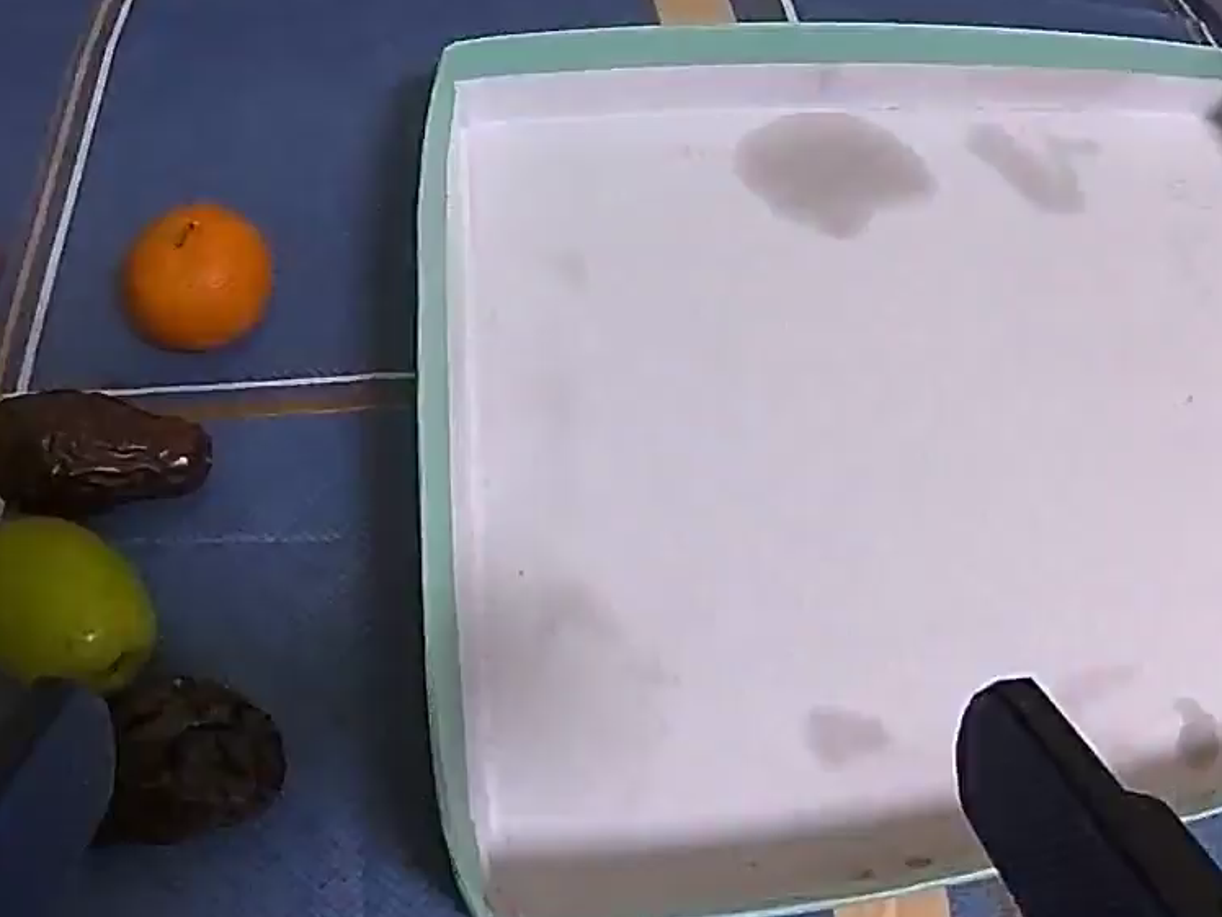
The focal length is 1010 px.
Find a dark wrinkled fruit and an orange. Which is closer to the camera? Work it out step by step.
Dark wrinkled fruit: pixel (201, 762), depth: about 17.1 cm
Orange: pixel (201, 260), depth: about 23.8 cm
Depths: 17.1 < 23.8
Answer: dark wrinkled fruit
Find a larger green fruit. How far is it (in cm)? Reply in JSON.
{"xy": [56, 600], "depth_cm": 18.8}
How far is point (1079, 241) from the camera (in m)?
0.267
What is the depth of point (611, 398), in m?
0.244
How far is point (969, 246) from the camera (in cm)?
26.6
